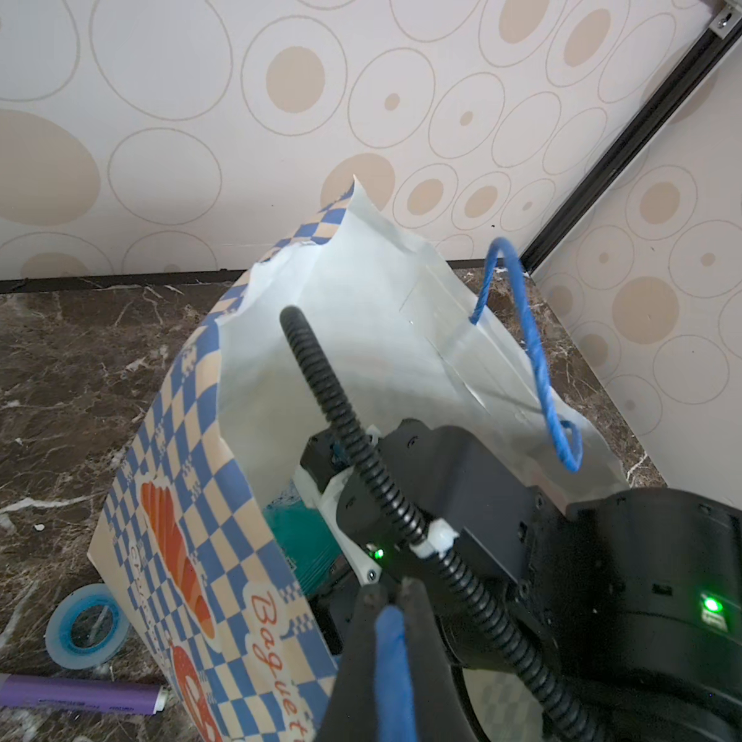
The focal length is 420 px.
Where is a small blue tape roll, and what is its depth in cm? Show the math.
Location: (74, 658)
Opposite edges: (64, 598), (104, 662)
Apparent size = √((104 − 64)² + (662 − 598)²) = 75 px
Physical size ≈ 5.0 cm
Depth = focal length × physical size ÷ apparent size = 420 × 5.0 ÷ 75 = 28.0 cm
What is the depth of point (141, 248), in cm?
46.8
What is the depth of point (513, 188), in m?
0.67
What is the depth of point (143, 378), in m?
0.41
